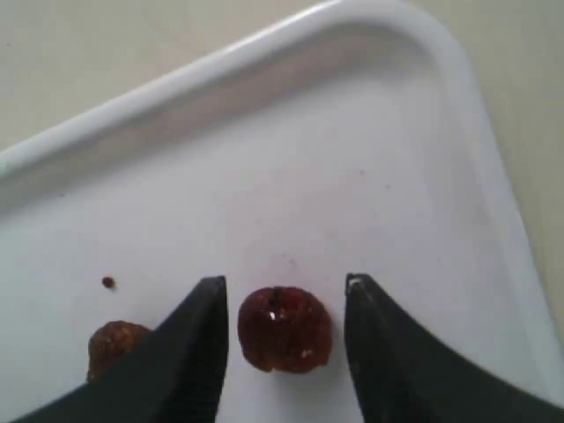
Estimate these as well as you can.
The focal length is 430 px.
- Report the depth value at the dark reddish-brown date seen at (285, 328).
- The depth is 12.6 cm.
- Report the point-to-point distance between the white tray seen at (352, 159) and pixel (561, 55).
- My estimate is 6.0 cm.
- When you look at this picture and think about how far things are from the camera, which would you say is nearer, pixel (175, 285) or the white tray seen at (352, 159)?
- The white tray seen at (352, 159), it seems.
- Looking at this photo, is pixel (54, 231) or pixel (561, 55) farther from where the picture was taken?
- Looks like pixel (54, 231).
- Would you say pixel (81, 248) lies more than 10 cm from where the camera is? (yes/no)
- Yes
